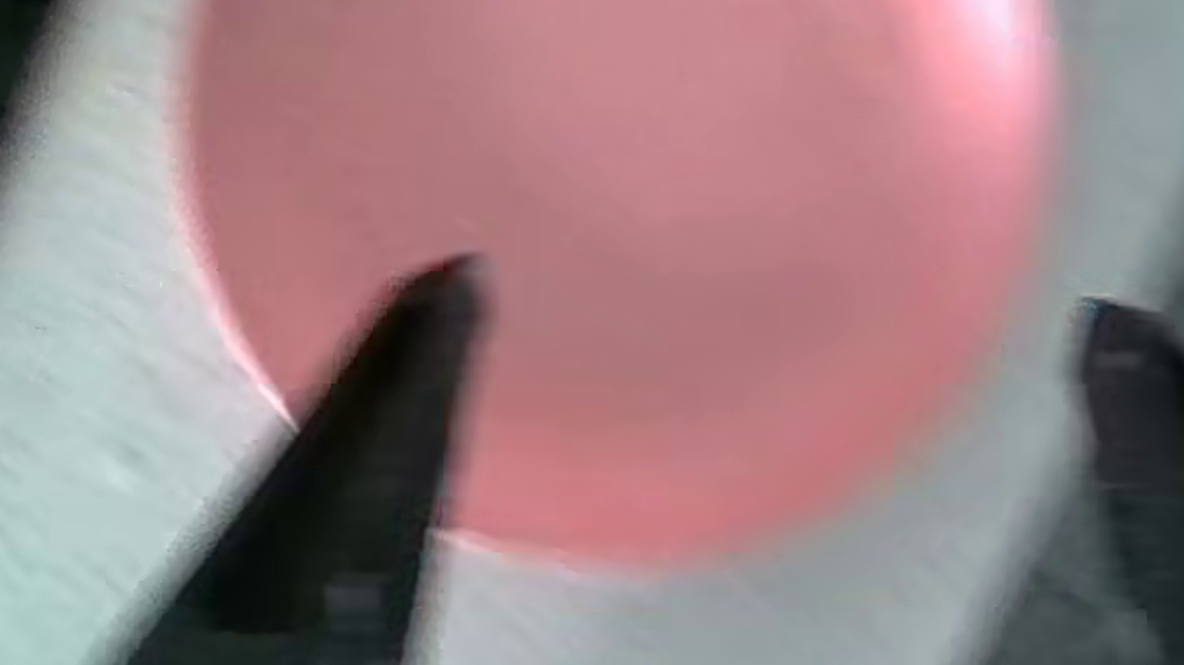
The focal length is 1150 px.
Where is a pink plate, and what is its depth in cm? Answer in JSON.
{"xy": [625, 48], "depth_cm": 26.7}
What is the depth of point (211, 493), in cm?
25.9
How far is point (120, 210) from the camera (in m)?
0.241
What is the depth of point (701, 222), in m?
0.282
